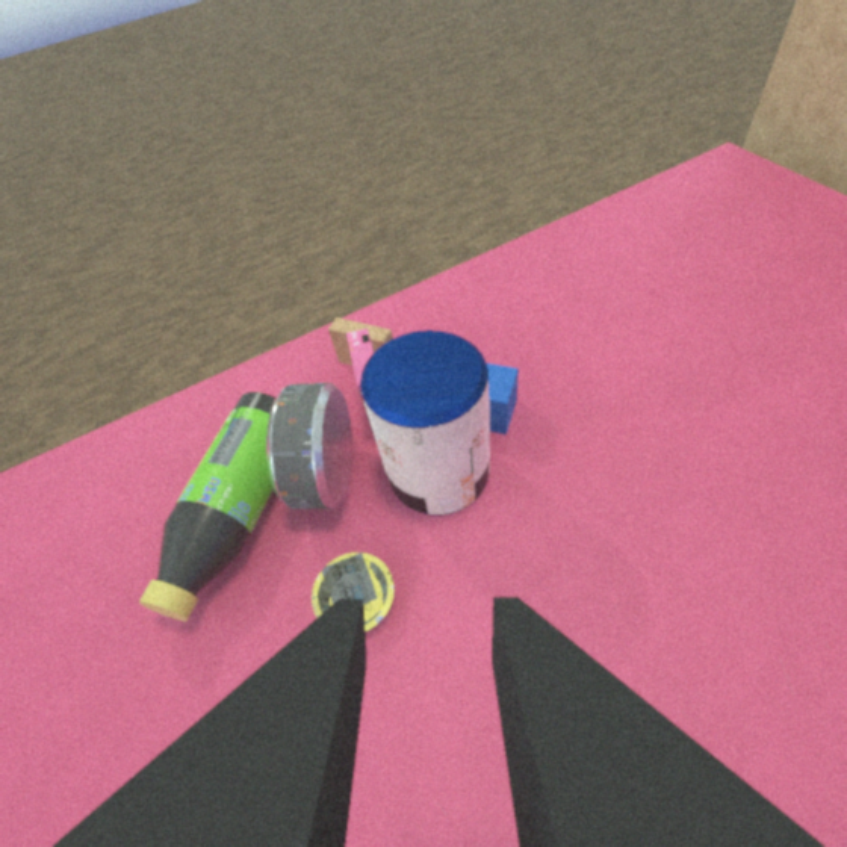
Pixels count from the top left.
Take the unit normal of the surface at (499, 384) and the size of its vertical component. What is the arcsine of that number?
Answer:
about 90 degrees
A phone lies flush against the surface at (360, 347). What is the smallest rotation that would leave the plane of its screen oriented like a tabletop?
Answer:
about 0 degrees
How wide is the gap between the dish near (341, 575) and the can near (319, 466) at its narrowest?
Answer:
about 31 mm
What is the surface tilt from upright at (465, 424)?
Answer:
about 0 degrees
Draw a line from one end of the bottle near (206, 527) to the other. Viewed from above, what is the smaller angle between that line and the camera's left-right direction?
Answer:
about 74 degrees
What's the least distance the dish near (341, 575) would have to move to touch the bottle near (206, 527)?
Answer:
about 55 mm
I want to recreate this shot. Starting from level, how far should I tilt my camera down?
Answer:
about 53 degrees
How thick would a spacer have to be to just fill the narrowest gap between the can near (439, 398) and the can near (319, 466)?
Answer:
about 28 mm
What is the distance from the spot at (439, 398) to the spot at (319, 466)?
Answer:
about 89 mm
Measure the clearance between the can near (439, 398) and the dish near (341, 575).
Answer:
about 43 mm
